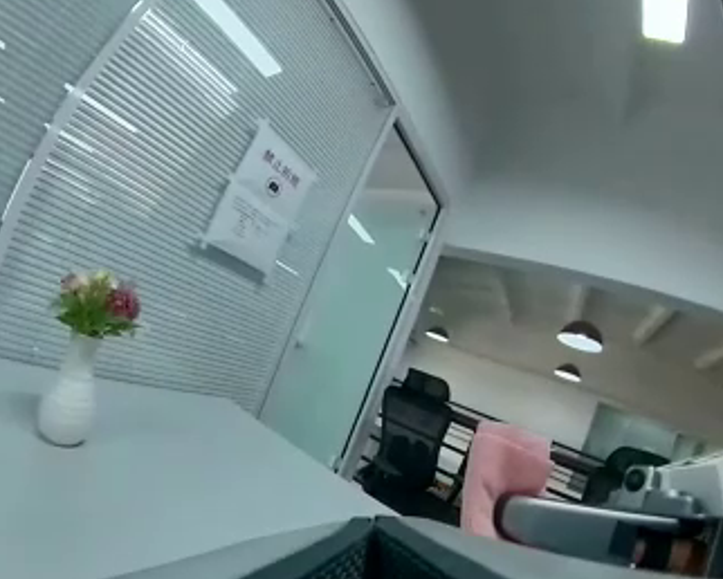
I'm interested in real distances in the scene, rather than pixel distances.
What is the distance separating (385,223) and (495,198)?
105.5 centimetres

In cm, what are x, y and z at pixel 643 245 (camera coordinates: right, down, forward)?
(188.4, -36.9, 189.2)

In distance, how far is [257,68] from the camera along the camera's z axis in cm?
115.1

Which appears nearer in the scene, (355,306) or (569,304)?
(355,306)

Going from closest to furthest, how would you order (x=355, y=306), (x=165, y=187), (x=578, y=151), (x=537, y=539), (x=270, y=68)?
(x=537, y=539)
(x=165, y=187)
(x=270, y=68)
(x=355, y=306)
(x=578, y=151)

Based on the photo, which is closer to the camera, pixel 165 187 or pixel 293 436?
pixel 165 187

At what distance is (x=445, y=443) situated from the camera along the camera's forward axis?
2.027 metres

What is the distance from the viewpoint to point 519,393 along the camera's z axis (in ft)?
13.972

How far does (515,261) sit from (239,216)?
1.937 meters

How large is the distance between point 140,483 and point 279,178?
45.77 inches

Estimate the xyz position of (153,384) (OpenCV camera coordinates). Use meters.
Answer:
(-0.721, 0.305, 1.038)

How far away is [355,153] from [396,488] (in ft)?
6.193

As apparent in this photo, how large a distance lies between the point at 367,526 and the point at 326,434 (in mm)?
2156

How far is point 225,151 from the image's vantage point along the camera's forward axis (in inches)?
44.83

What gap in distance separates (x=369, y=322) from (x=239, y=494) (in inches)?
66.45

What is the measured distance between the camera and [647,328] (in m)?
3.790

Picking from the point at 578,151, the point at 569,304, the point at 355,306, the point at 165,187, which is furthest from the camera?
the point at 569,304

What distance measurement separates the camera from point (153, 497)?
0.445 metres

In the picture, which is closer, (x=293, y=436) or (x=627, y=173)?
(x=293, y=436)

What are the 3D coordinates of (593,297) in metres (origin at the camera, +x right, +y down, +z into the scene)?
(3.117, 0.011, 4.005)

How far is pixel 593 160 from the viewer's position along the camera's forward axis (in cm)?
229.3

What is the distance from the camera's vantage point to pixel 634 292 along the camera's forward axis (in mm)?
1892

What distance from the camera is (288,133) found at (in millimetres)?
1336
